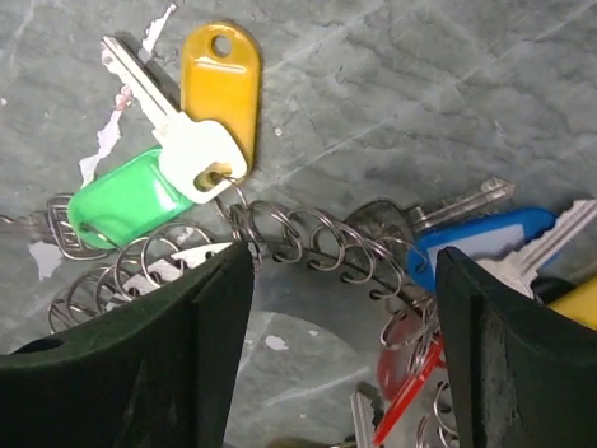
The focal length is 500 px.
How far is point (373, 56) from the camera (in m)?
0.136
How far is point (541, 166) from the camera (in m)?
0.145
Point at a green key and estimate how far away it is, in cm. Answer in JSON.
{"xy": [131, 200], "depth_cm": 15.9}
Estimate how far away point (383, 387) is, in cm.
18.5
